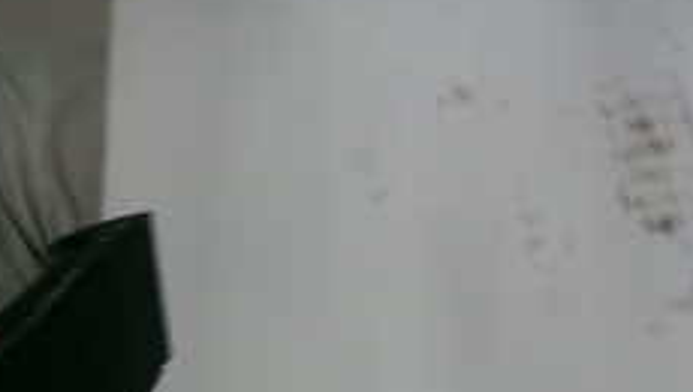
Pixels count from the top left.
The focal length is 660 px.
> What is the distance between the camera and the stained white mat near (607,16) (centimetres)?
Roughly 29.4cm from the viewpoint.
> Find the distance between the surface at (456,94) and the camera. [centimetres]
Roughly 29.1cm from the viewpoint.
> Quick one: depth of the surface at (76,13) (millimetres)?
Looks like 1139mm.
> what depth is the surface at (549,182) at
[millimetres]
About 273mm.
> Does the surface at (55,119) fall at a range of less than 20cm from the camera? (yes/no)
No.
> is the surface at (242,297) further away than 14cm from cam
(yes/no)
Yes.
